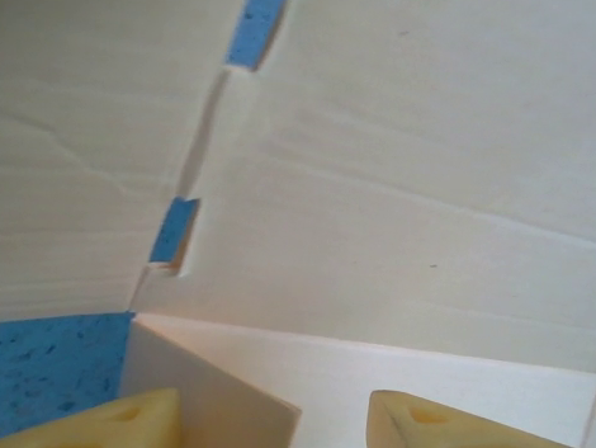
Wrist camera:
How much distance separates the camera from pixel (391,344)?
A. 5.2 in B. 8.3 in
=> A.
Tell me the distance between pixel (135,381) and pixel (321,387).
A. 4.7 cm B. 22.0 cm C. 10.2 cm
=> A.
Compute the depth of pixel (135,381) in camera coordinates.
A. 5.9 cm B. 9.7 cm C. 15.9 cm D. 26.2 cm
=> B.
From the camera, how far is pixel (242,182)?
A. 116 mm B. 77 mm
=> B.
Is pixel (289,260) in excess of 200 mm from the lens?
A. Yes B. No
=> B.
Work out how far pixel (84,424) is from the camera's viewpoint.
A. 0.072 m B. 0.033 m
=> A.
